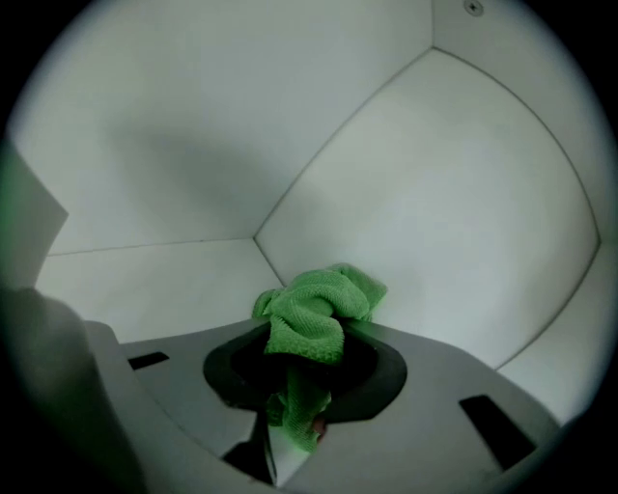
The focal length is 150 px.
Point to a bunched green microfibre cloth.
318,301
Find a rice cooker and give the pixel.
No rice cooker in view
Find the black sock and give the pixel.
No black sock visible
